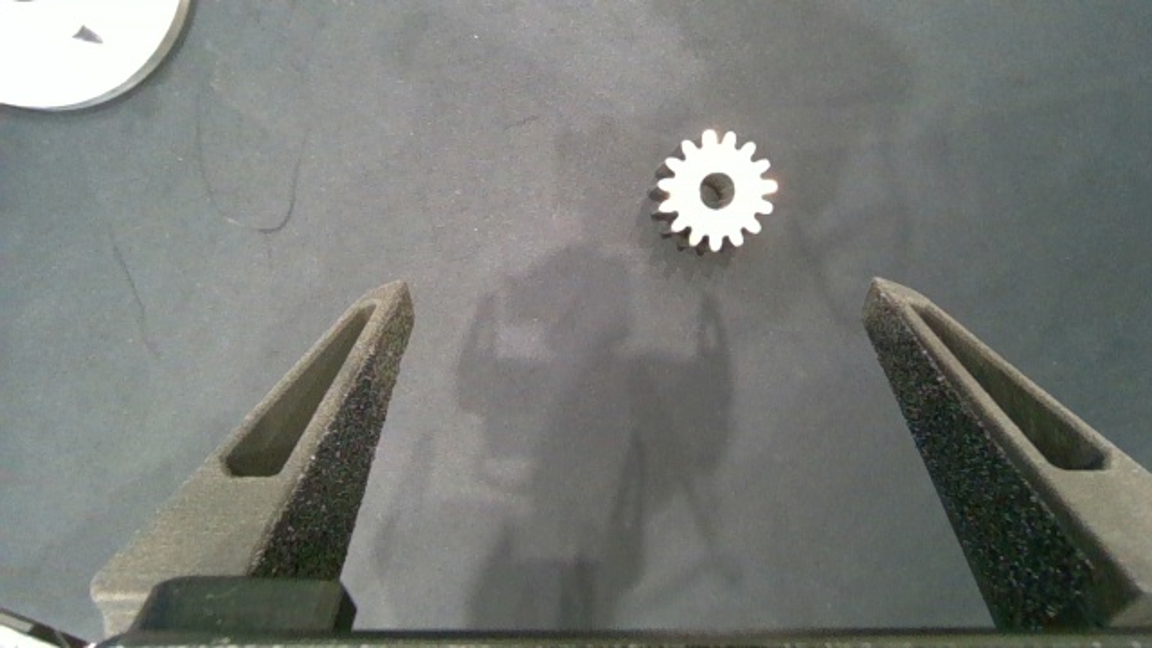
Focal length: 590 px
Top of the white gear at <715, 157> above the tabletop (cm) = 3.0
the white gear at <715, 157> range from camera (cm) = 24.6
